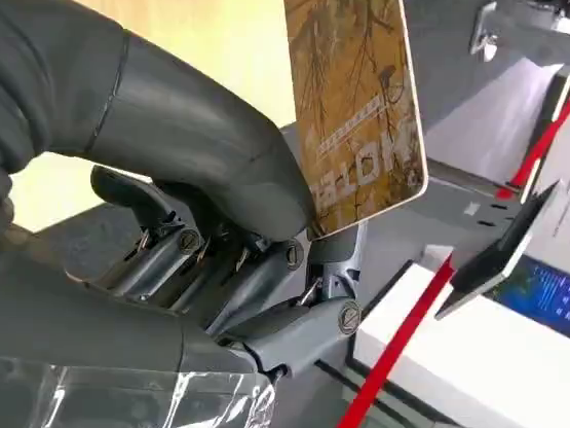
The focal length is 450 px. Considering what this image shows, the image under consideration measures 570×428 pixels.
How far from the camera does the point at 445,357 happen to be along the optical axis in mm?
3229

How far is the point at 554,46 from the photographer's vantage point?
2810 millimetres

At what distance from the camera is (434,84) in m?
2.956

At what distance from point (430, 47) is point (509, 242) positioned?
1.959m

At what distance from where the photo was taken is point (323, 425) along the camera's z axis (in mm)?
3927

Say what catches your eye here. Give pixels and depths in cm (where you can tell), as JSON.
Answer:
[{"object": "pale worktop", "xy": [193, 13], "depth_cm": 43.7}, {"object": "red strap", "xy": [399, 352]}, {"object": "kiosk screen", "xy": [554, 291], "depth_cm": 714.4}]

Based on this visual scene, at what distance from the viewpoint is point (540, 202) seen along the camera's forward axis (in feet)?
3.980

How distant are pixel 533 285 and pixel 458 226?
23.969 ft

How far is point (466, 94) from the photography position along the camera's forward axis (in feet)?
11.564

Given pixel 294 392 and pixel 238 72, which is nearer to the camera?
pixel 238 72

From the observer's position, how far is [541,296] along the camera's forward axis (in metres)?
7.211

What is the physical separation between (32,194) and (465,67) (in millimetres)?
3493

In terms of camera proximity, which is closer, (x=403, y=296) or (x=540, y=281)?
(x=403, y=296)

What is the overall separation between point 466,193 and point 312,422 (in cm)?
298.7

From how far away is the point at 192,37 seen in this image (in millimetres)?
446

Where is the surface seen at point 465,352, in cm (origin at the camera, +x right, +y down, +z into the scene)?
(138.1, 105.6, 325.9)

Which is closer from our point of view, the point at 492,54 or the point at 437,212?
the point at 437,212

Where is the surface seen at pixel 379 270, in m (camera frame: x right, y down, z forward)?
(0.764, 0.451, 3.518)
